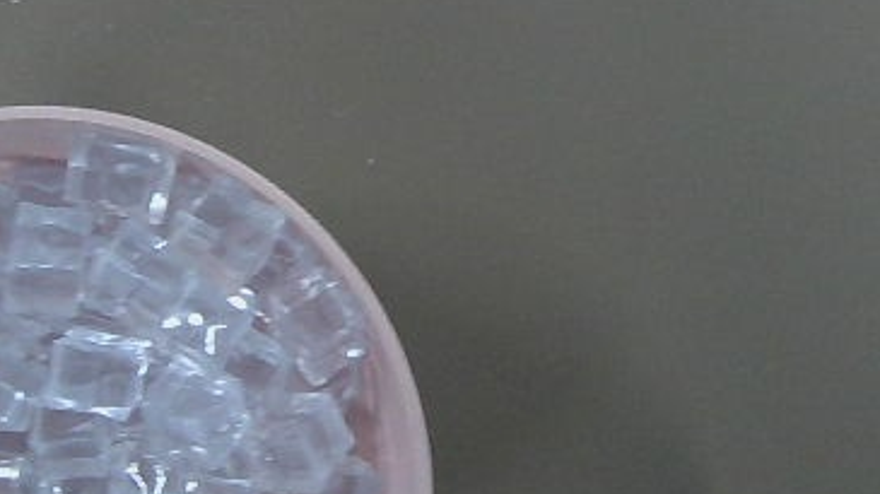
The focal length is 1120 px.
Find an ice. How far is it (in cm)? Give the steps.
Position in the image: (97, 365)
Edge pixels: (51, 364), (141, 380)
Apparent size = √((141 - 51)² + (380 - 364)²) = 91 px
Real size ≈ 2.6 cm
Distance from the camera = focal length · real size / apparent size = 1120 · 2.6 / 91 = 32.0 cm
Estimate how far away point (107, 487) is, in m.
0.333
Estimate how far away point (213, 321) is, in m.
0.312
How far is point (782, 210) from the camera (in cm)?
38.0
